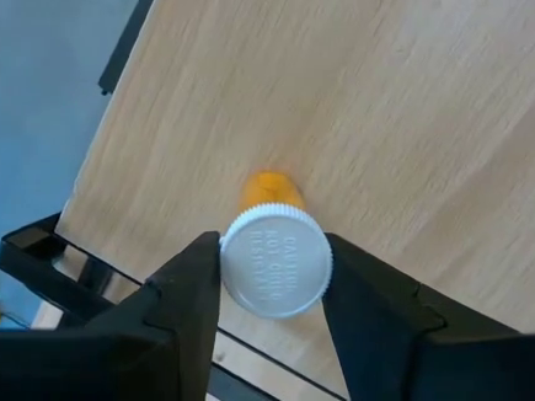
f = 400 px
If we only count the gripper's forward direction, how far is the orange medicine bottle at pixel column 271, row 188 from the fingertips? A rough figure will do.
0.03 meters
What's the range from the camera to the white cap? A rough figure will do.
0.09 meters
